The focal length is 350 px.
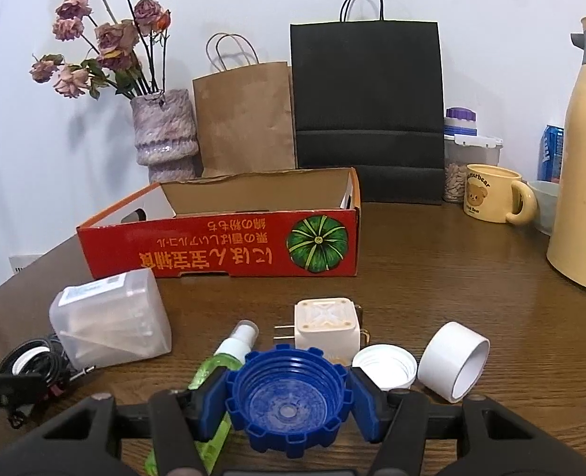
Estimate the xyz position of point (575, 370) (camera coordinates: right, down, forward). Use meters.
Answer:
(0.216, 0.090, 0.186)

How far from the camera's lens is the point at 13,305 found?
35.2 cm

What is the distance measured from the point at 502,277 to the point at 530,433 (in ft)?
1.04

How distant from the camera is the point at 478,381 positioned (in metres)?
0.20

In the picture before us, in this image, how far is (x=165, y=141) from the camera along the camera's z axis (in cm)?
64.2

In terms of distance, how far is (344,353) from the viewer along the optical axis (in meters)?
0.22

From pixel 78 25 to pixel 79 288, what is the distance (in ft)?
2.15

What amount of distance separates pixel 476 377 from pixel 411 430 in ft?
0.52

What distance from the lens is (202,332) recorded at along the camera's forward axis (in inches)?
10.87

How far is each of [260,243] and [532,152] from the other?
2.063 ft

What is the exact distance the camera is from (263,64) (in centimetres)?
61.6

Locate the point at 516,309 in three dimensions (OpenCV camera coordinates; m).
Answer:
(0.206, 0.058, 0.270)

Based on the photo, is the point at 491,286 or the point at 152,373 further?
the point at 491,286

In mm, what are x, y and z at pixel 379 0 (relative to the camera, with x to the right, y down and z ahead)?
(168, -481, 566)

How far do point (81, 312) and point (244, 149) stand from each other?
50.6 centimetres

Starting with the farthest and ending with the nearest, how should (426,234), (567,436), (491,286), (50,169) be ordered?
(50,169) > (426,234) > (491,286) > (567,436)

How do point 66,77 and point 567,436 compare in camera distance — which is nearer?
point 567,436

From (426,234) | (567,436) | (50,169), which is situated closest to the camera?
(567,436)

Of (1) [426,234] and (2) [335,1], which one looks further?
(2) [335,1]

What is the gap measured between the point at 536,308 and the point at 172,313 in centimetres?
34.5

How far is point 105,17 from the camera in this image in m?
0.67

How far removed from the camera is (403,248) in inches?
16.17

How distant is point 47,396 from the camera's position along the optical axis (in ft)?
0.65
